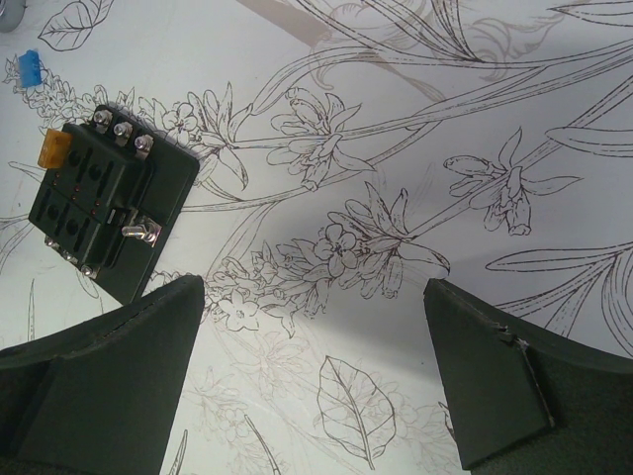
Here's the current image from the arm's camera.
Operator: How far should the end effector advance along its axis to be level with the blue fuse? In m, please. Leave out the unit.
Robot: 0.139
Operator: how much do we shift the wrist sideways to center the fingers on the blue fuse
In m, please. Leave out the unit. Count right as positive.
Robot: -0.161
